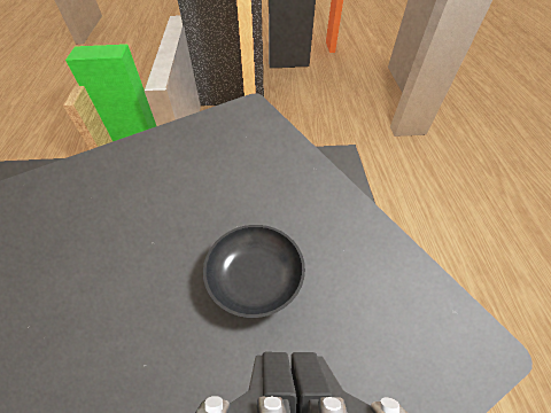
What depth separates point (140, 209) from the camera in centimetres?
38.6

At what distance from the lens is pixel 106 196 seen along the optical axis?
1.308 ft

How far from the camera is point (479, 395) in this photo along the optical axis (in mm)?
269

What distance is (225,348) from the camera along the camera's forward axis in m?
0.29

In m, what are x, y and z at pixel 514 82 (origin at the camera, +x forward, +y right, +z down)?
(2.222, 1.654, -0.862)

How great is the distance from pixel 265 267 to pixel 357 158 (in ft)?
0.71

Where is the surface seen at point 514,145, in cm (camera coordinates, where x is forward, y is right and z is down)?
(181.9, 135.3, -34.7)

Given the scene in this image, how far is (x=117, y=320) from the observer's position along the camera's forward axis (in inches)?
11.86

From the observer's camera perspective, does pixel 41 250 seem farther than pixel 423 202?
No

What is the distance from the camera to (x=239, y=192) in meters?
0.41

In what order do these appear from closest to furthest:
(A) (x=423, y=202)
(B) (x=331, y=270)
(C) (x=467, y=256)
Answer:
1. (B) (x=331, y=270)
2. (C) (x=467, y=256)
3. (A) (x=423, y=202)

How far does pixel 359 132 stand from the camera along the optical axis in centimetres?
188.4

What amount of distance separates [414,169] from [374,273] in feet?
5.01

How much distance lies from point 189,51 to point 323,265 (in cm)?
179.3

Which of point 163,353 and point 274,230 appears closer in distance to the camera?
point 163,353

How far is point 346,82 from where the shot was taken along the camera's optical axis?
7.302 feet

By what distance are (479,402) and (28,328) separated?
41.6cm
